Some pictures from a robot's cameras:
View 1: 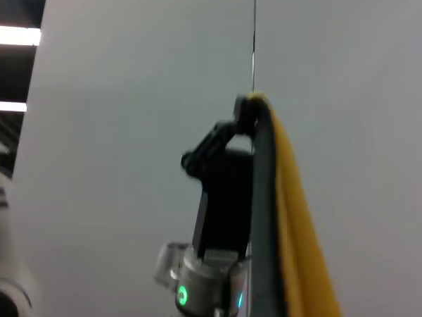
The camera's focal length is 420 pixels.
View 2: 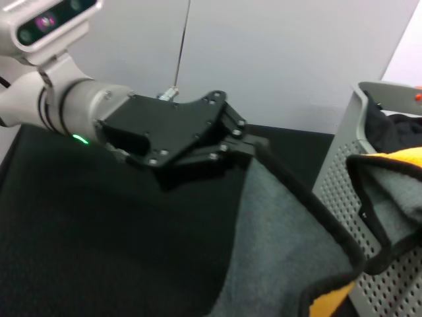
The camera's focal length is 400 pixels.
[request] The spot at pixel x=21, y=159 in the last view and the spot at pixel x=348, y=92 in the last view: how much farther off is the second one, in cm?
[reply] 23.9 cm
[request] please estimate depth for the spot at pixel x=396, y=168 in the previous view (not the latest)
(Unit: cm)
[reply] 75.8 cm
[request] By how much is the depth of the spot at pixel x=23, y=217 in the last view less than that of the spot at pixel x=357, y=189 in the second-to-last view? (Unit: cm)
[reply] 27.9 cm
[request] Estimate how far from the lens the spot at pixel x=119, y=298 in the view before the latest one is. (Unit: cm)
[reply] 65.9 cm
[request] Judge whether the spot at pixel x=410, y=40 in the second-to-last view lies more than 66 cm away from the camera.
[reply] Yes
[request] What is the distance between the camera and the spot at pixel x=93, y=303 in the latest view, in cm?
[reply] 40.9 cm
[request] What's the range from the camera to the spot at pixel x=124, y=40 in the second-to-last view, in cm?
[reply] 78.6 cm
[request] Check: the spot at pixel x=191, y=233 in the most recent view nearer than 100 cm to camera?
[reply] Yes
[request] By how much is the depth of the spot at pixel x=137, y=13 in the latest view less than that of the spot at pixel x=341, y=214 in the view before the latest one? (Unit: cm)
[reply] 10.9 cm
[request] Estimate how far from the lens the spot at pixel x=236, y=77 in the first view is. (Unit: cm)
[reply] 78.4 cm
